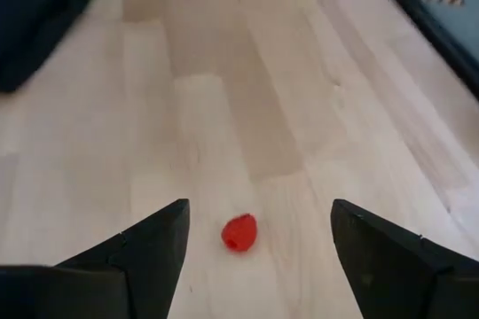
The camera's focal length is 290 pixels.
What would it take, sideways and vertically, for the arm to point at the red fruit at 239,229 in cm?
left: 1, then down: 5
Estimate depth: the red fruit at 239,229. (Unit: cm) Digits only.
19
